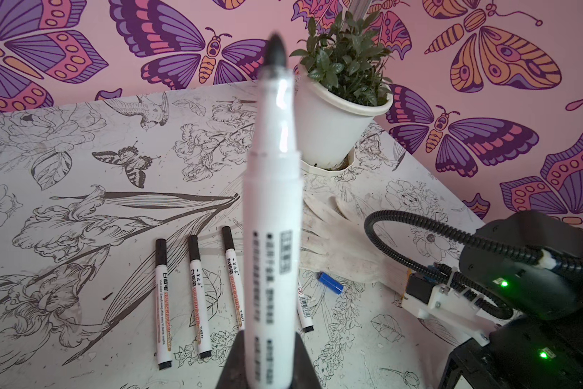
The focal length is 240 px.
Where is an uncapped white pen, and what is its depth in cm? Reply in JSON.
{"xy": [274, 207], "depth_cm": 4.8}
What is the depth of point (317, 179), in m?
0.459
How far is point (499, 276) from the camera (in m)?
0.190
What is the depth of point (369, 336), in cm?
32.0
